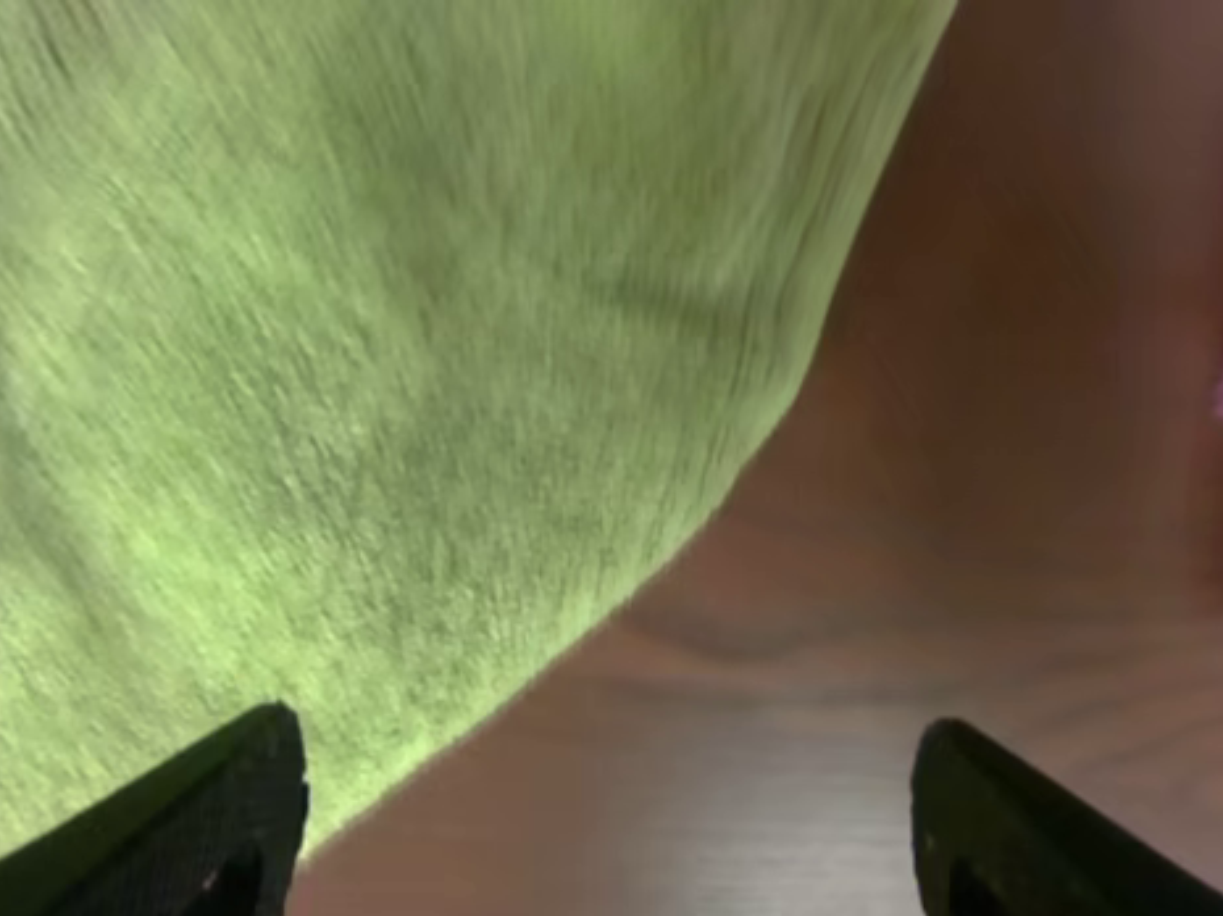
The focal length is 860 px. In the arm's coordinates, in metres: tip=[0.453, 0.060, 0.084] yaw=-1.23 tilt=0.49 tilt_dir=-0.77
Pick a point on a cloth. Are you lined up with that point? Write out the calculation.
Cloth: at (301, 298)
Spot straight below the gripper: (412, 547)
Offset right in the picture ≈ -0.019 m
Offset up in the picture ≈ 0.051 m
Picture right, in the arm's axes = (cos(yaw), sin(yaw)) = (cos(-1.23), sin(-1.23)) = (0.334, -0.942)
Picture up, in the arm's axes = (-sin(yaw), cos(yaw)) = (0.942, 0.334)
Move = offset right · picture right + offset up · picture up = -0.019 · (0.334, -0.942) + 0.051 · (0.942, 0.334) = (0.042, 0.035) m
New position = tip + move = (0.453, 0.060) + (0.042, 0.035) = (0.495, 0.095) m
Distance to move = √(0.042² + 0.035²) = 0.055 m
Lined up (within 0.02 m)? 0.055 ≥ 0.02, so no
